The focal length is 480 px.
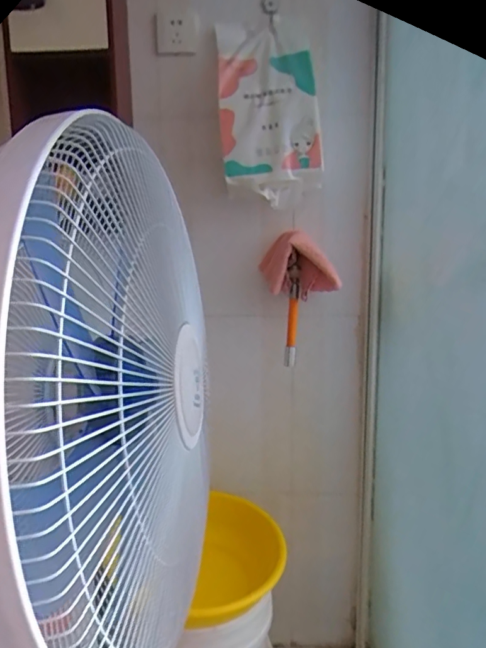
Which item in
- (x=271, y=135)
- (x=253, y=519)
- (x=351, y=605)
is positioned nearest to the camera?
(x=271, y=135)

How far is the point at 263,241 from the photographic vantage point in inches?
40.35

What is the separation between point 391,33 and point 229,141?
385mm

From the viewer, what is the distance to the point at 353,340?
1.136m

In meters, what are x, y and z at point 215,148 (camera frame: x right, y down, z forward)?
(-0.059, -0.375, 1.017)

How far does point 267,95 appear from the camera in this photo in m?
0.972

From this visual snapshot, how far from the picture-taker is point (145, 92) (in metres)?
1.082

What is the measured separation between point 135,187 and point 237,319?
0.723m

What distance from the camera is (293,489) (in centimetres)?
117.5

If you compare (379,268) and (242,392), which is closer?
(379,268)

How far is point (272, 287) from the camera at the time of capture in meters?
1.043

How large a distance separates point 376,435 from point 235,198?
1.989 ft

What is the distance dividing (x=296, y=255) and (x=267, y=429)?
46.2 cm

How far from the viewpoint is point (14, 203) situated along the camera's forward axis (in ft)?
0.755

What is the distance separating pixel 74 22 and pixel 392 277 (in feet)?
2.960

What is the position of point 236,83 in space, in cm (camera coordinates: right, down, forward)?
(-1.4, -50.2, 99.3)

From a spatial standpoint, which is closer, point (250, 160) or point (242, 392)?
point (250, 160)

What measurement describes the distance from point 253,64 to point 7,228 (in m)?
0.957

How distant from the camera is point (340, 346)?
1.148m

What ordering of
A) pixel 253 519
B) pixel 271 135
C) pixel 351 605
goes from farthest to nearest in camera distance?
pixel 351 605 → pixel 253 519 → pixel 271 135

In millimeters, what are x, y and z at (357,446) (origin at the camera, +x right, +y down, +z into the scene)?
(265, 283, 1101)

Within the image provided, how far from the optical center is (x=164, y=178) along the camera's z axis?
47.0 cm

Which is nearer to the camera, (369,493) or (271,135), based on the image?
(271,135)
